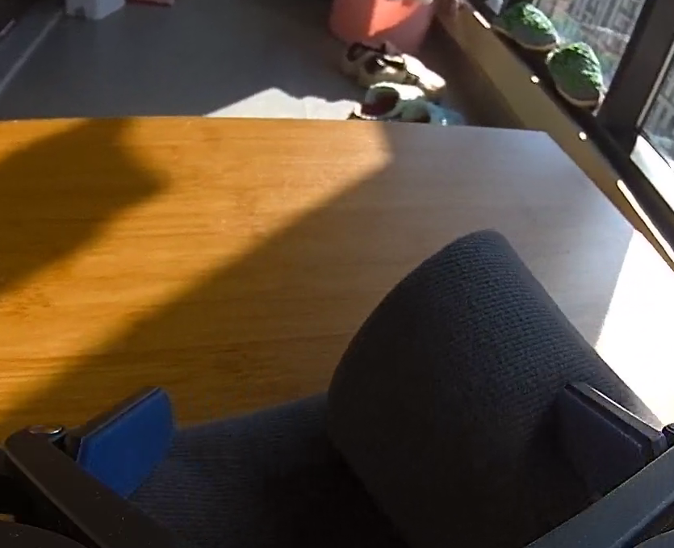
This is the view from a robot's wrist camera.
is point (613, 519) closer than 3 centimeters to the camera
no
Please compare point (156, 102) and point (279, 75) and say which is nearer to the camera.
point (156, 102)
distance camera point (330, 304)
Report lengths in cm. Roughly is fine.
27 centimeters
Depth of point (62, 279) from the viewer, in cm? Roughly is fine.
25 centimeters
